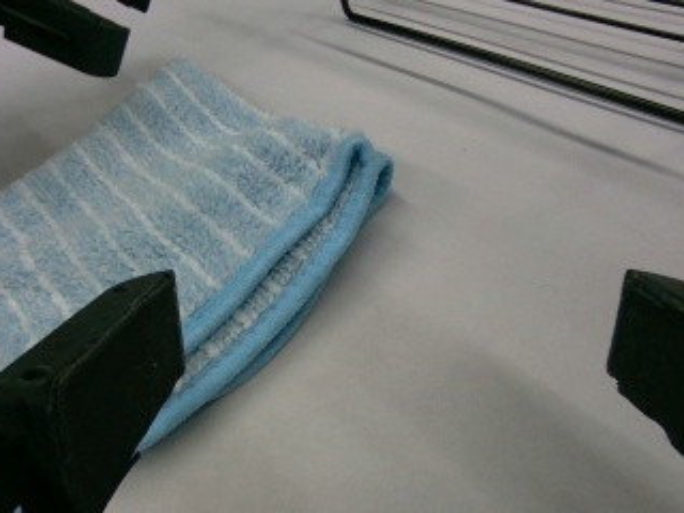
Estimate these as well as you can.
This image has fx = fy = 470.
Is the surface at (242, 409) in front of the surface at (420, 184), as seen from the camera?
yes
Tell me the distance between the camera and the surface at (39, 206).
22.5 cm
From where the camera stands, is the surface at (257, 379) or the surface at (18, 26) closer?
the surface at (257, 379)
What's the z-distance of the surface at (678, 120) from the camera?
17.4 cm
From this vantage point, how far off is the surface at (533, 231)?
16.2 cm
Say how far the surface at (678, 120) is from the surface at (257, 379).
18.3 cm
